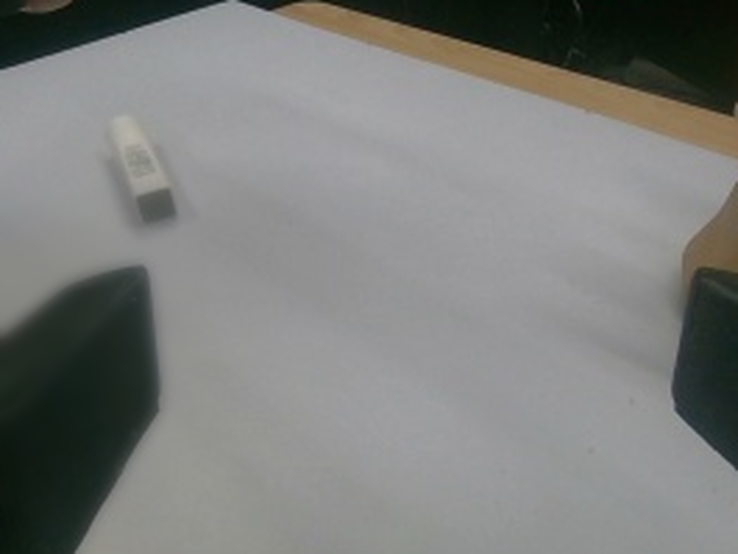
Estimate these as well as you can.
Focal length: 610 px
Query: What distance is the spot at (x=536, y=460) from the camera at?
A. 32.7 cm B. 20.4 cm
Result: B
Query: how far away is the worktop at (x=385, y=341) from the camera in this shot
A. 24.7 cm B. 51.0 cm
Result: A
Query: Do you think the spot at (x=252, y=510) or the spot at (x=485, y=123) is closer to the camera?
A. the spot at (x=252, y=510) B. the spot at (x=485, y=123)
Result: A
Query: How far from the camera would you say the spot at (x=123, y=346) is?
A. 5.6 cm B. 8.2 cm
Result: B
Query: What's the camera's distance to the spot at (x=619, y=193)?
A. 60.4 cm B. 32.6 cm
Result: B
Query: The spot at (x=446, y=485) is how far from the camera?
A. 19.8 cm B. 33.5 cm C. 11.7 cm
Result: A
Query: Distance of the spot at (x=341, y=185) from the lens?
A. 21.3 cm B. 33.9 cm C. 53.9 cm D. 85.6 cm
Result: B
